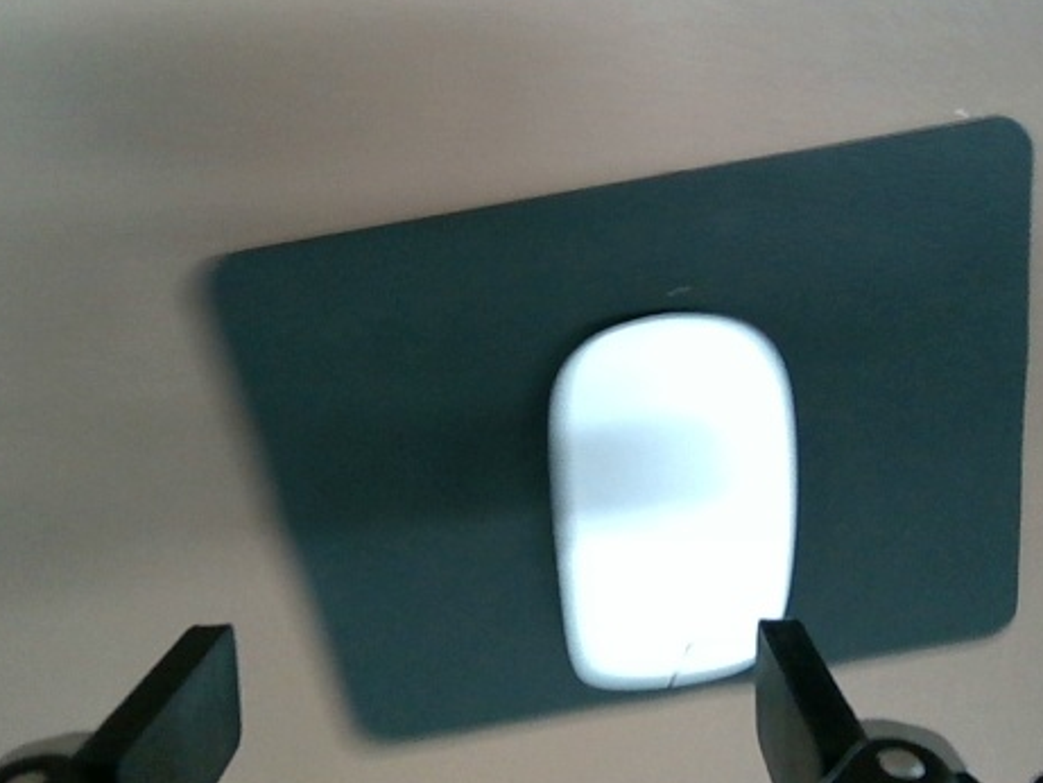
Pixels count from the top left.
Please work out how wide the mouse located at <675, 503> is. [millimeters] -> 63
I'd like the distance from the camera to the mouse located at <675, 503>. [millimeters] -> 222
